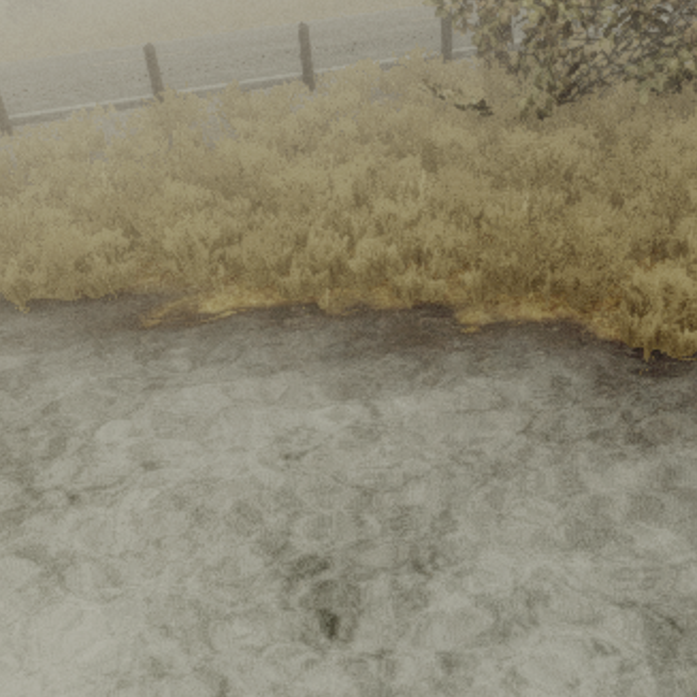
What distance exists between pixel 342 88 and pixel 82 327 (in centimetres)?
650

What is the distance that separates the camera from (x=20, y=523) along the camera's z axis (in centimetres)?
408

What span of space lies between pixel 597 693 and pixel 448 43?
11.7 metres

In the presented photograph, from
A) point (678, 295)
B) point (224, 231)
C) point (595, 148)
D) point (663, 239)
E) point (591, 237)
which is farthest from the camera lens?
point (595, 148)

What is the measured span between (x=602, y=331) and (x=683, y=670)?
8.72 ft

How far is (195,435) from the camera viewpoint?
4.60 meters

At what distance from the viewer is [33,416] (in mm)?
4948

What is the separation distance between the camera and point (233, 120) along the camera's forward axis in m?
9.53

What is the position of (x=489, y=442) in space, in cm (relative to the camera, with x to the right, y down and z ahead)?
(88, 59, 429)

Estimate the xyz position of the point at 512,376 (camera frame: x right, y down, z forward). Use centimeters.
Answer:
(115, 20, 482)

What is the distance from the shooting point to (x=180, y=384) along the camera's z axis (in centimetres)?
511

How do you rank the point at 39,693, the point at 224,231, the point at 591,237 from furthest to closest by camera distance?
the point at 224,231
the point at 591,237
the point at 39,693

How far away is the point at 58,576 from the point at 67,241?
390cm

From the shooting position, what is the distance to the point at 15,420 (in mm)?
4914

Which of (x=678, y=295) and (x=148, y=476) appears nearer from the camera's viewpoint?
(x=148, y=476)

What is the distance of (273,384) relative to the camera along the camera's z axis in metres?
5.00

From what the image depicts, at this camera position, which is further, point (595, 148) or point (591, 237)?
point (595, 148)

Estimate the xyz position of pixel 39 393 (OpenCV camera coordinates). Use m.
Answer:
(-2.38, 0.35, 5.20)

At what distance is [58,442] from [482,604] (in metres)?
3.05

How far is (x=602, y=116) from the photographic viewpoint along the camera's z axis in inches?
303

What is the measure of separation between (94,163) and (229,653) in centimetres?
746

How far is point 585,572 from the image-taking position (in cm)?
346
